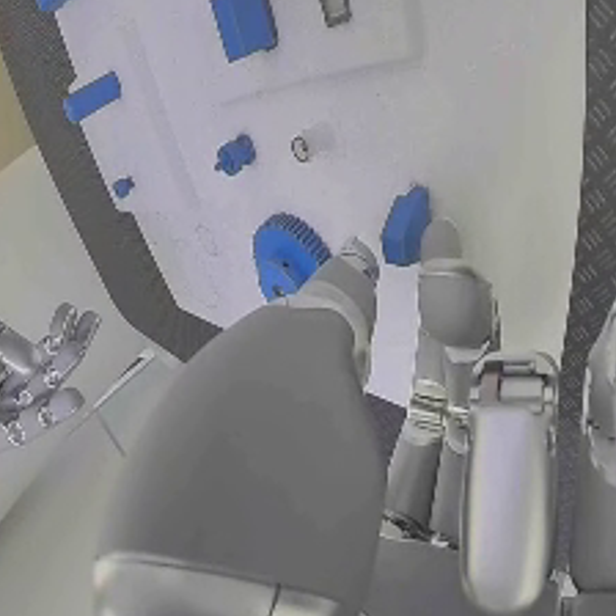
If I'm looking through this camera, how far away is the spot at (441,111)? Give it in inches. 4.5 inches.
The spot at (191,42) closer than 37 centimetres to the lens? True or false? True.
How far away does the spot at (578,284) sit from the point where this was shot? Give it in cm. 11.2 centimetres.
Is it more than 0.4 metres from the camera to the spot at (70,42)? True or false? False.
